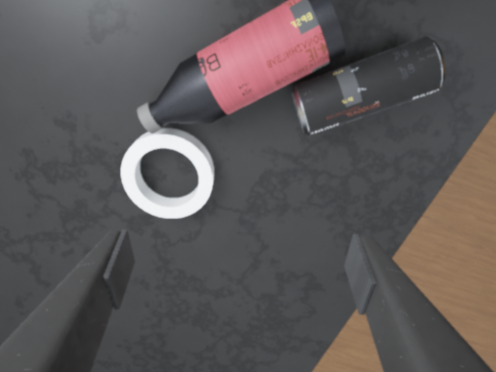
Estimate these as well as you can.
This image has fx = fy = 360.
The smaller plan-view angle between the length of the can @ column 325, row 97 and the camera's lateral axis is 20 degrees.
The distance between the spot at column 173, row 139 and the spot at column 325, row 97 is 6.5 in.
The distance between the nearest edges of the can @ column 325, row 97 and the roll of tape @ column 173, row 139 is 4.3 in.
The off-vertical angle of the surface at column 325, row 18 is 77 degrees.
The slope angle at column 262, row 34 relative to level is 39 degrees.
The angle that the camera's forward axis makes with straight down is 26 degrees.
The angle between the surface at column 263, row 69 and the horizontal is 9 degrees.
